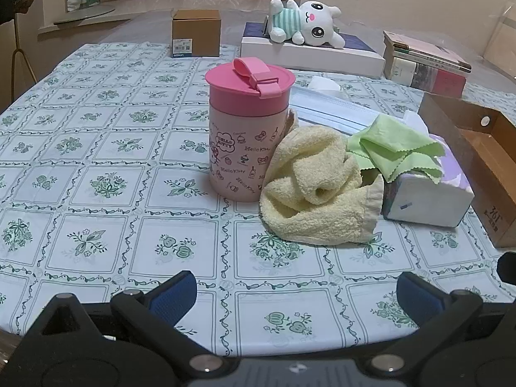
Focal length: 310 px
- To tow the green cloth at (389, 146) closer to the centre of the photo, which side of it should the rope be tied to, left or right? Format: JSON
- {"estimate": "left"}
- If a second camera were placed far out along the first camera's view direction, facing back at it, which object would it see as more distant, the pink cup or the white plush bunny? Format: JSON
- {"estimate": "the pink cup"}
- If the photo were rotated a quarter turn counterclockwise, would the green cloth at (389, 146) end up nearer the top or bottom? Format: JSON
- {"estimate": "top"}
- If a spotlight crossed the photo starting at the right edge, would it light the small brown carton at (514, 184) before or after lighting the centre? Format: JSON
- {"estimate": "before"}
